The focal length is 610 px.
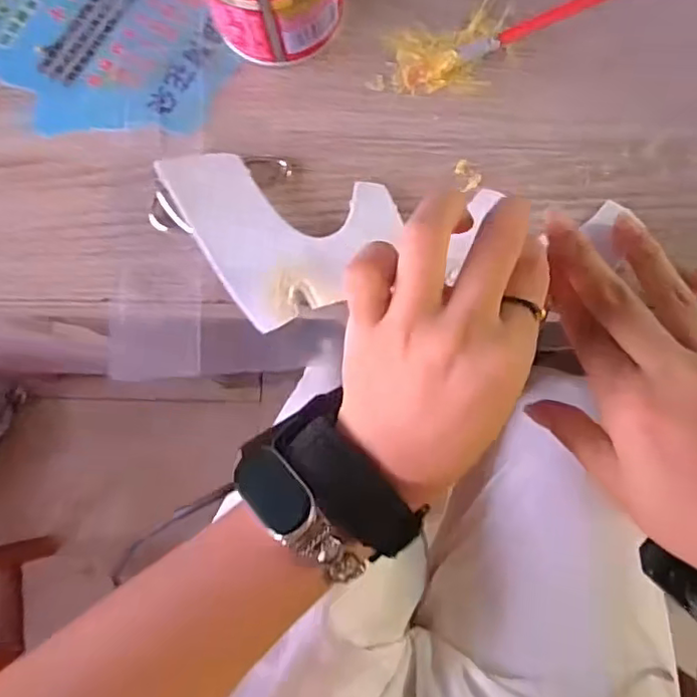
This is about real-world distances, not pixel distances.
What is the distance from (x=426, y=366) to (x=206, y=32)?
0.672ft

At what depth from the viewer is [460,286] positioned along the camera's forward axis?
0.22 m

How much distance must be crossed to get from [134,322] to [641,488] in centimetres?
22.4

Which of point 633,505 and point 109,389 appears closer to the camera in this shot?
point 633,505

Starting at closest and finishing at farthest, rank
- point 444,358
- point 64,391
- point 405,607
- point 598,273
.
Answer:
point 444,358 → point 598,273 → point 405,607 → point 64,391

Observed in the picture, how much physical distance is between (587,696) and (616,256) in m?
0.28

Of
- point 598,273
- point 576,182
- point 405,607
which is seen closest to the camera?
point 598,273

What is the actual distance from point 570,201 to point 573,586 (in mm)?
261

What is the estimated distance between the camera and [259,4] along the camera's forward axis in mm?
256

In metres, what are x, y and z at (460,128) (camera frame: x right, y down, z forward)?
(0.054, -0.105, 0.289)

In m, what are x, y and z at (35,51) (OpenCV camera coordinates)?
(-0.148, -0.142, 0.305)

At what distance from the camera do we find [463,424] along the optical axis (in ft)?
0.72

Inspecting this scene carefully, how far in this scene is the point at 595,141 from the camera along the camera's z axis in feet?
0.90

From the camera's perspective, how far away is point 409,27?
0.30 m

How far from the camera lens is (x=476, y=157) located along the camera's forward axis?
0.29 metres

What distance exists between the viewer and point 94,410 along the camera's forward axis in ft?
3.36

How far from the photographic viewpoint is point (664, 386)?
220 millimetres

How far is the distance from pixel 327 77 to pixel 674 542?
0.25 metres

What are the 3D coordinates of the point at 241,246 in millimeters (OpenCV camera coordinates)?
(-45, -44, 269)

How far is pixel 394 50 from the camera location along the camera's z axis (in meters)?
0.29

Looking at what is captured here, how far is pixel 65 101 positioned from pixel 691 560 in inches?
13.14

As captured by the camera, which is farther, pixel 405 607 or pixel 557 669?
pixel 405 607

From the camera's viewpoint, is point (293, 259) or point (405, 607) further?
point (405, 607)
